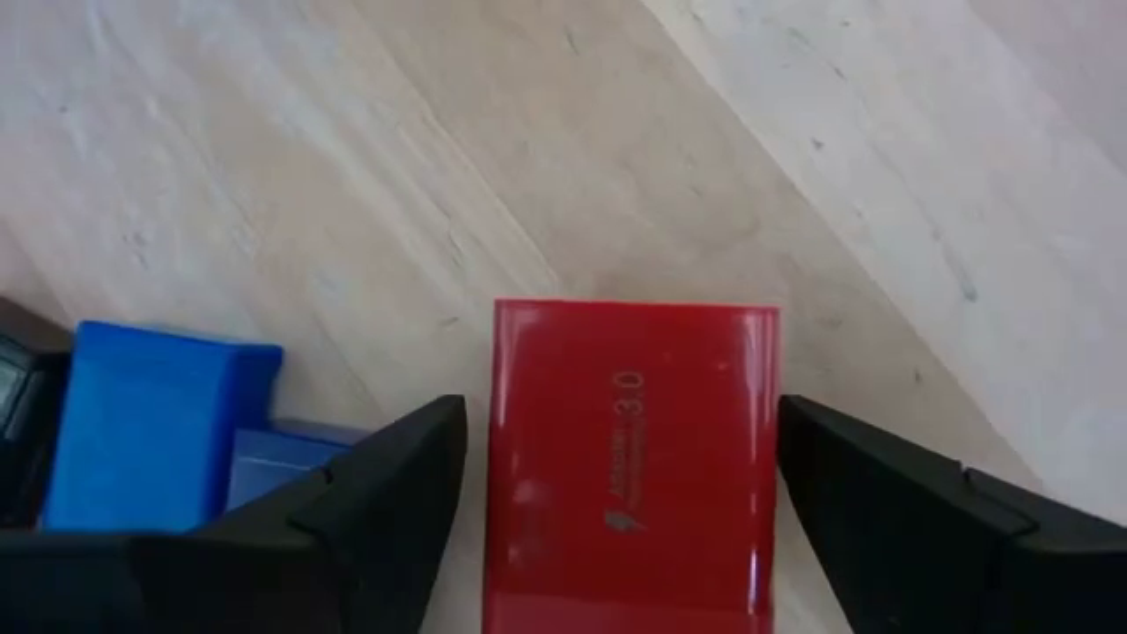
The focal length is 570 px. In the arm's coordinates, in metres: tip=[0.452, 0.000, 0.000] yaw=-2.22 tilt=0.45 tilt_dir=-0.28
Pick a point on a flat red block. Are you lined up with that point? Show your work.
Flat red block: at (634, 448)
Where the gripper would land: (621, 416)
Offset right in the image ≈ 0.004 m
Offset up in the image ≈ -0.002 m
Image right, in the arm's axes = (cos(yaw), sin(yaw)) = (cos(-2.22), sin(-2.22)) = (-0.605, -0.797)
Image up, in the arm's axes = (-sin(yaw), cos(yaw)) = (0.797, -0.605)
Move = offset right · image right + offset up · image up = 0.004 · (-0.605, -0.797) + (-0.002) · (0.797, -0.605) = (-0.004, -0.002) m
Goal = tip + move = (0.452, 0.000) + (-0.004, -0.002) = (0.448, -0.002) m
Length of the move = √((-0.004)² + (-0.002)²) = 0.004 m
Lined up (within 0.02 m)? 0.004 < 0.02, so yes
